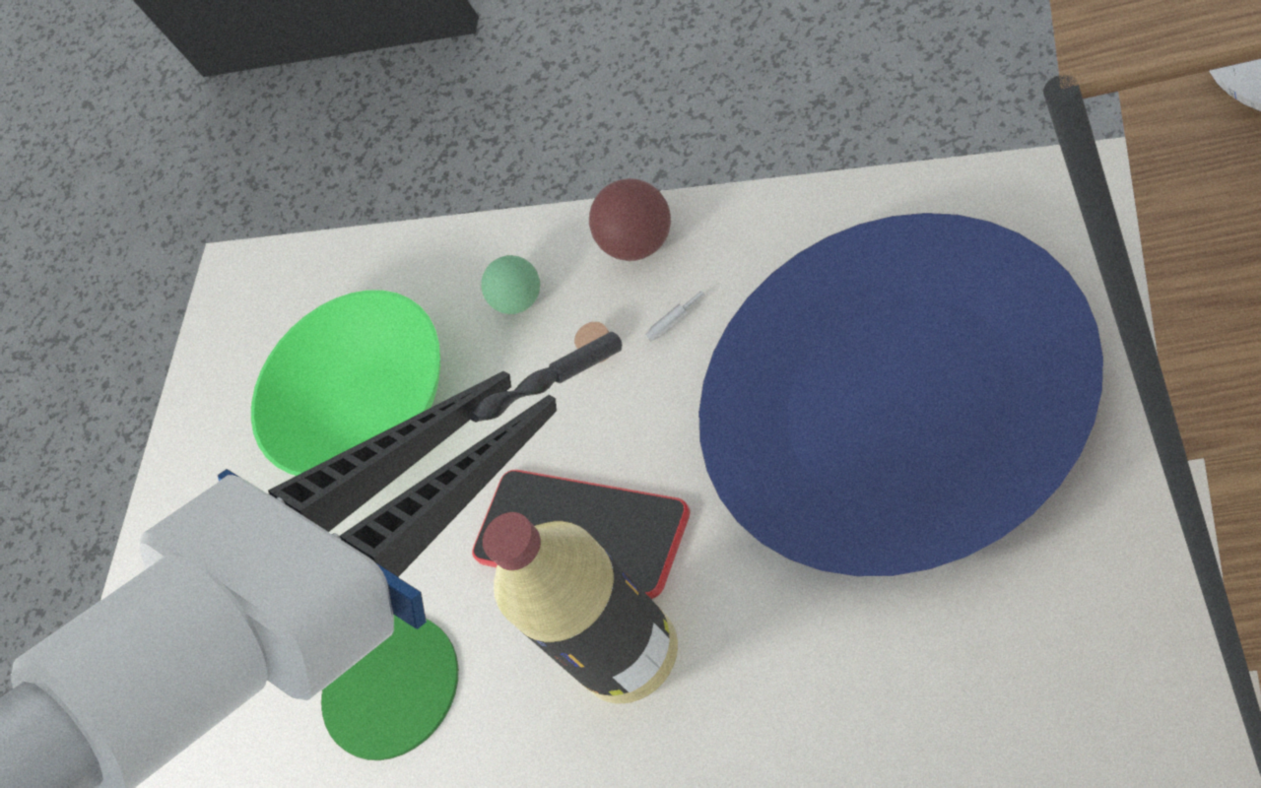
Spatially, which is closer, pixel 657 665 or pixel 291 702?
pixel 657 665

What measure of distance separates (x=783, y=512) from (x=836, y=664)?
0.105 m

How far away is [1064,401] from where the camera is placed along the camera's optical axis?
109.5cm

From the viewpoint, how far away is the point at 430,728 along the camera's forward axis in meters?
1.167

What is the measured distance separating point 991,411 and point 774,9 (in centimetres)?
140.7

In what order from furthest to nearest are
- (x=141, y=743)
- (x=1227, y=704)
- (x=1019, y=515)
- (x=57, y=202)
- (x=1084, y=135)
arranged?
(x=57, y=202), (x=1019, y=515), (x=1227, y=704), (x=141, y=743), (x=1084, y=135)

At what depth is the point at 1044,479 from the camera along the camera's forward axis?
3.510 feet

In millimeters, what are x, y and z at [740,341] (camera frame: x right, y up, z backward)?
(74, 35, -1204)

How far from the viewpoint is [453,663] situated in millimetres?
1185

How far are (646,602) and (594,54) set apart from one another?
1.543 m

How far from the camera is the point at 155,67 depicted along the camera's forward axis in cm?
288.1

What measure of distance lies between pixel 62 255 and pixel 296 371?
1547 millimetres

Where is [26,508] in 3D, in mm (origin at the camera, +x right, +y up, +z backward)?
(-845, -160, -2510)

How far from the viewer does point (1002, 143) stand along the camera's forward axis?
7.136 feet

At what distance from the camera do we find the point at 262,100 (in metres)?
2.740

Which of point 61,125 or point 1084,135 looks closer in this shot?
point 1084,135

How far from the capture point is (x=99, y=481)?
97.69 inches
